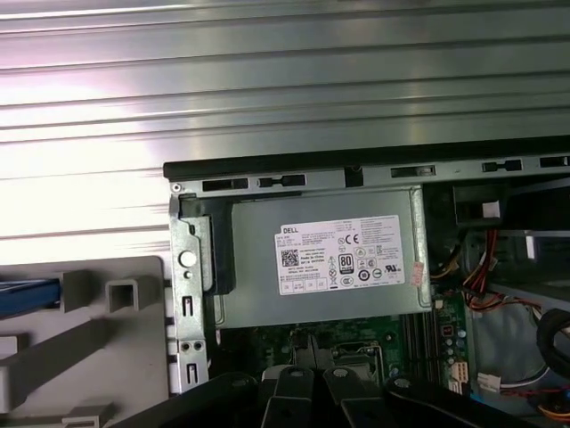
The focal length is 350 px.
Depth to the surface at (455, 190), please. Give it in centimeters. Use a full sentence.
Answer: The depth of the surface at (455, 190) is 22.0 centimetres.
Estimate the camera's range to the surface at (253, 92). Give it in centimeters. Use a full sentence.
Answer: The surface at (253, 92) sits 38.0 centimetres from the camera.
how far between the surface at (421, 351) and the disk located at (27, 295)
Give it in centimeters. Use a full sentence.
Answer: The disk located at (27, 295) lies at a distance from the surface at (421, 351) of about 36.1 centimetres.
